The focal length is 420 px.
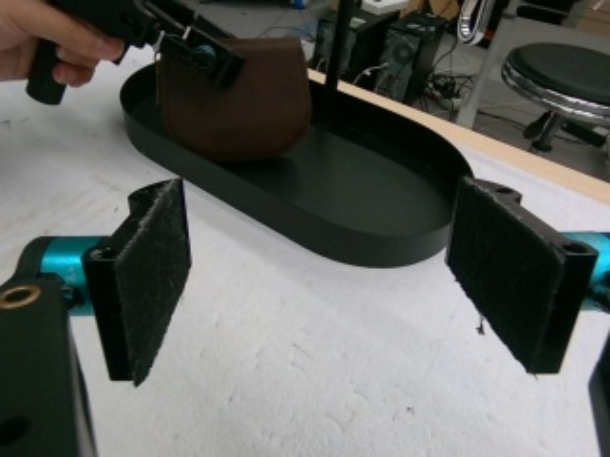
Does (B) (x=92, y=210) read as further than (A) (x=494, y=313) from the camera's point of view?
Yes

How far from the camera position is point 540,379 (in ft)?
0.719

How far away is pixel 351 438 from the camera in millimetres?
186

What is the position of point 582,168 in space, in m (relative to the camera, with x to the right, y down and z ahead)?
(1.016, -0.220, 1.561)

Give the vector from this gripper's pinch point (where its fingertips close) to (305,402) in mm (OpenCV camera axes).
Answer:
(-3, 74, 82)

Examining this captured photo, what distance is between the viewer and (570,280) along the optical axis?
7.5 centimetres

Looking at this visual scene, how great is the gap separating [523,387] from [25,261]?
0.227m

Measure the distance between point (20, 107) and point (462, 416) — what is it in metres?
0.405

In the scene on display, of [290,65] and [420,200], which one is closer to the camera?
[290,65]

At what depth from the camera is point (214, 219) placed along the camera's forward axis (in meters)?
0.276

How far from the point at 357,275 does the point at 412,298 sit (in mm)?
35

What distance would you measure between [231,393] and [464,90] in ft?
6.459

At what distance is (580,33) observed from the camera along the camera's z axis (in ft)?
4.666

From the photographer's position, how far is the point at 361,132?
0.369m

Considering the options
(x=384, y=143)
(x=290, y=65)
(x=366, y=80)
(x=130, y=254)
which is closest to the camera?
(x=130, y=254)

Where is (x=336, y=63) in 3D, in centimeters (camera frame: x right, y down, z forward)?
(2.5, -13.5, 33.9)

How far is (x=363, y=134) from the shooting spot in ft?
1.208

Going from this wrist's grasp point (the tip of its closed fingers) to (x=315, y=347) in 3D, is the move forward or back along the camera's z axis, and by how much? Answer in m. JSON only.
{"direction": "forward", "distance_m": 0.104}

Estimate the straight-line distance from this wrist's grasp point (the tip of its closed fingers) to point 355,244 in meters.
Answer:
0.140

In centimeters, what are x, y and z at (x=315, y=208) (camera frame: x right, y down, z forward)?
(0.7, -1.4, 29.7)

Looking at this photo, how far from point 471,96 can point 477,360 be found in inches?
65.14

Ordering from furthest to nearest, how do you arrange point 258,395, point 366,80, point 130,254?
point 366,80 > point 258,395 > point 130,254

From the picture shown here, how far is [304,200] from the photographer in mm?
302

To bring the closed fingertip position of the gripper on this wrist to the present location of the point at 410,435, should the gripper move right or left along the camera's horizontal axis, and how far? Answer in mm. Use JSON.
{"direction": "right", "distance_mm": 45}

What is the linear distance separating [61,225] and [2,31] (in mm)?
118

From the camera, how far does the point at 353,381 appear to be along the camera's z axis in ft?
0.675

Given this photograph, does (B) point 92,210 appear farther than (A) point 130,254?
Yes
